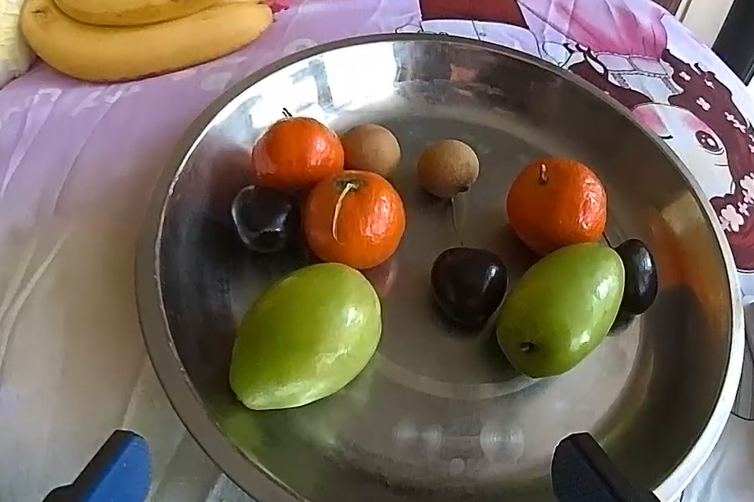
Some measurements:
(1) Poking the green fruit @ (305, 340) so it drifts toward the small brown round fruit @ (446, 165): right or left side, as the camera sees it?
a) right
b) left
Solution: b)
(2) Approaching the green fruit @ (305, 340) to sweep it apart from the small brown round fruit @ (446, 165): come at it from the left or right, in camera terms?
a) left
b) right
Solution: b)
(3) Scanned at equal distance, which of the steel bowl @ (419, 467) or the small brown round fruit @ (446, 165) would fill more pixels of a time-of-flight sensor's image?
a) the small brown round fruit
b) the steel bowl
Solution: b)
